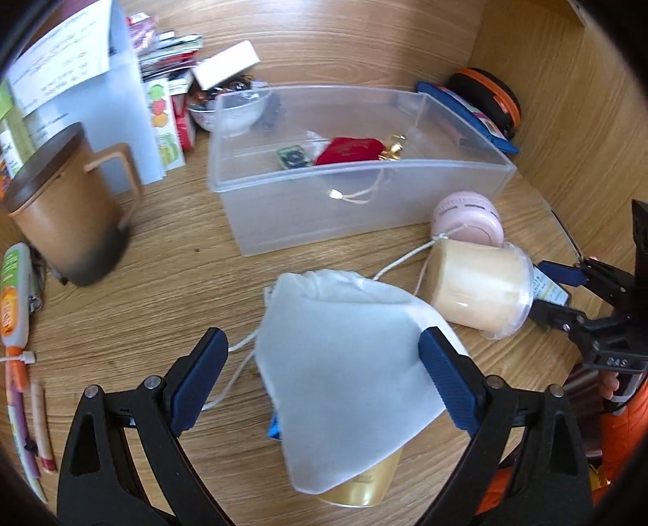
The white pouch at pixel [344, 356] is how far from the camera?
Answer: 10.8 centimeters
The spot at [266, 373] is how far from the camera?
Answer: 11.1 centimeters
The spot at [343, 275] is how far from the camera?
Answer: 12.8 centimeters
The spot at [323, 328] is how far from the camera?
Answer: 11.3 centimeters
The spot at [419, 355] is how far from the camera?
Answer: 10.5 centimeters
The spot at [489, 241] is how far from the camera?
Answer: 15.6 centimeters
